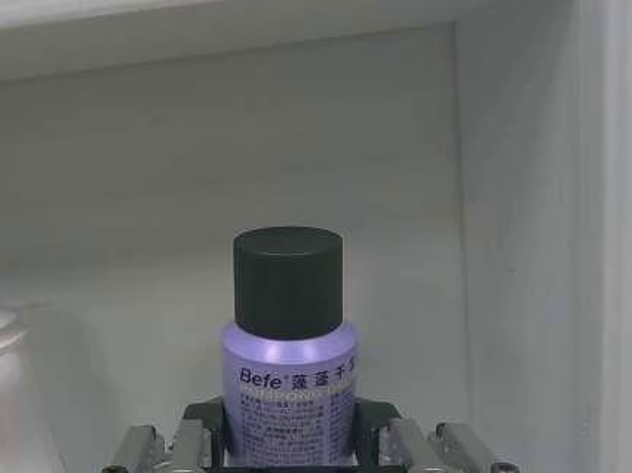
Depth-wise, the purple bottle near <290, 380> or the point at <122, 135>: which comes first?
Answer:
purple bottle near <290, 380>
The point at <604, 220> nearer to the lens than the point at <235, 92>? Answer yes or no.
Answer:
Yes.
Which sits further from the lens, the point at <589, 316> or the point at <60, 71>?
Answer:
point at <60, 71>
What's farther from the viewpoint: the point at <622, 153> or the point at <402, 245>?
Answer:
point at <402, 245>
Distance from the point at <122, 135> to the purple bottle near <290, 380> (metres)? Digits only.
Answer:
0.12
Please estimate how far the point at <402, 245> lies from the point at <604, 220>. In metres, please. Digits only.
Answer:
0.11
